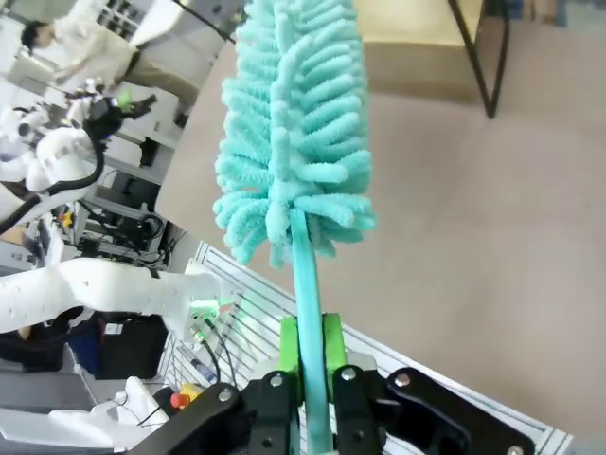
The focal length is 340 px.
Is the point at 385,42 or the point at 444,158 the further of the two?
the point at 444,158

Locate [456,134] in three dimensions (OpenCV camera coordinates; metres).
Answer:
(0.233, -0.152, 0.471)

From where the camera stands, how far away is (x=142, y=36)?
5.120ft

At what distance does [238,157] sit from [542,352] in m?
0.426

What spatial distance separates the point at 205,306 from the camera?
842 mm

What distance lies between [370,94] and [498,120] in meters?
0.237

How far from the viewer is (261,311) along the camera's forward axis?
803mm

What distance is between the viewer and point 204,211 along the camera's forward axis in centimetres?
78.4

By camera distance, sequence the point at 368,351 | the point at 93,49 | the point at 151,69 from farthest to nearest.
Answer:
the point at 151,69 > the point at 93,49 > the point at 368,351

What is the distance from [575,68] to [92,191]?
7.635 ft

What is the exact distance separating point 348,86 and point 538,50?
1.600 ft

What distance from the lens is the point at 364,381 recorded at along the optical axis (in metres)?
0.111

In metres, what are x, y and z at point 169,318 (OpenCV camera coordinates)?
(-0.354, 0.220, 0.832)

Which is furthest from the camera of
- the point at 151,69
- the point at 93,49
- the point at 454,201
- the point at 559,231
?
the point at 151,69

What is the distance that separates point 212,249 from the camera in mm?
946

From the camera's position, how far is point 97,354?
177.5 centimetres

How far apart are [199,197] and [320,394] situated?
0.747m

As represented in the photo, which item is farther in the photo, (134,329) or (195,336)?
(134,329)

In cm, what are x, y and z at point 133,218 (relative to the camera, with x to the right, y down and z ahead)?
(-120.8, -10.9, 221.2)

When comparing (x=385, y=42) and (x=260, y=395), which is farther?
(x=385, y=42)

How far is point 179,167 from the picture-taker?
0.899 m

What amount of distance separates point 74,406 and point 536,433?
3.867 metres

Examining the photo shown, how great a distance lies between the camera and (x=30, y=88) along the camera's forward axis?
3808 millimetres
